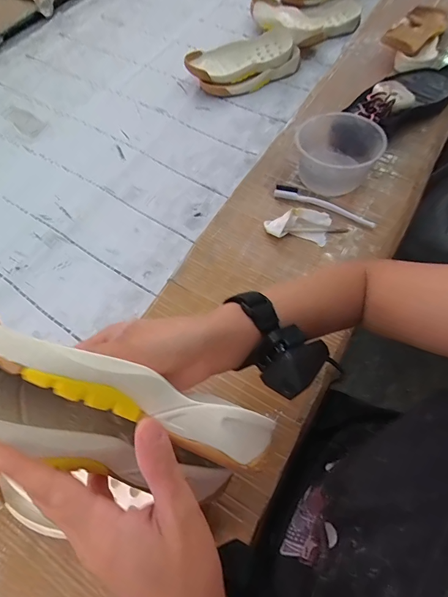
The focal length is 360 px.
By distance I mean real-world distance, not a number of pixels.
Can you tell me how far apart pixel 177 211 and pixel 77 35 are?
76.0 centimetres

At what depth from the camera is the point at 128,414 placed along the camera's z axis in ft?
0.634

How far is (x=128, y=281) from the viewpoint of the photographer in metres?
0.578

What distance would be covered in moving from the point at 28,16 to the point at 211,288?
107.0cm

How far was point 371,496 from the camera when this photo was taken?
0.260 metres

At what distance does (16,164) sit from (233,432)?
0.769 metres

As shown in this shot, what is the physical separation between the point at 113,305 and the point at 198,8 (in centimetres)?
97.5

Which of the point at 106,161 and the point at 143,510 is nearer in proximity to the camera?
the point at 143,510

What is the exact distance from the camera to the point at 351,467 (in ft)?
0.983

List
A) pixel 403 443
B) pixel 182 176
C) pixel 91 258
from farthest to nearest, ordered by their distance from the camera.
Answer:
pixel 182 176, pixel 91 258, pixel 403 443

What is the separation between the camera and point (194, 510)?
181mm

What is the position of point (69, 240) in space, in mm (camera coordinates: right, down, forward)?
(-276, -101, 626)

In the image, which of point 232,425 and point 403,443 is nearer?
point 232,425

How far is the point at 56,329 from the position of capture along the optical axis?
0.536 m

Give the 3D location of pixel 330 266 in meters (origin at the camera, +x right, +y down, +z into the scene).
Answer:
(0.159, -0.048, 0.547)

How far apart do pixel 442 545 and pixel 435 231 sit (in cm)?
113.9

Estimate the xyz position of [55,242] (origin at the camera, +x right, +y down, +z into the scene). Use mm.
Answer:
(-301, -99, 625)

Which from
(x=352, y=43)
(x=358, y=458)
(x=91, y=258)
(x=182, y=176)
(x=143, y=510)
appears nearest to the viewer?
(x=143, y=510)

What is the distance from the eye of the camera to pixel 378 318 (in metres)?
0.343

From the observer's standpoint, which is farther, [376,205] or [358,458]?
[376,205]

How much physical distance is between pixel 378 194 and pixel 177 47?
737 millimetres

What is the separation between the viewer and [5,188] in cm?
69.3

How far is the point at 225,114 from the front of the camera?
2.667ft
